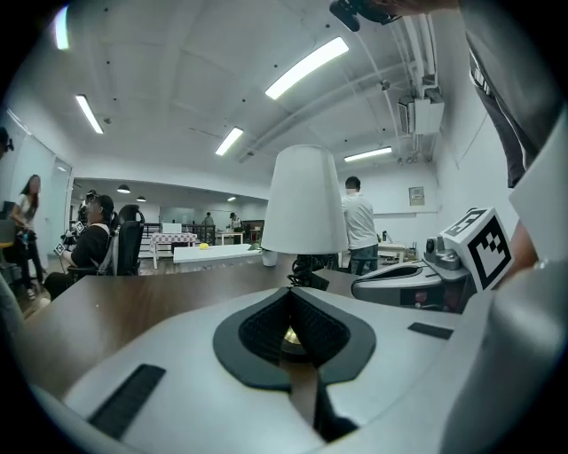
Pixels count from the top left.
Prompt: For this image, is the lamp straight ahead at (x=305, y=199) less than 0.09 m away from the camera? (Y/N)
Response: N.

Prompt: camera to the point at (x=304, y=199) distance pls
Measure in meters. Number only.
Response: 0.18

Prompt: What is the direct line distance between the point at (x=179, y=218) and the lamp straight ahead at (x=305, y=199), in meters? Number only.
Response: 5.69

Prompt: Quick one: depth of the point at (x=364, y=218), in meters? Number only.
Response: 1.43

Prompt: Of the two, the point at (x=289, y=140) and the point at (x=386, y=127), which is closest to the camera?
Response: point at (x=386, y=127)

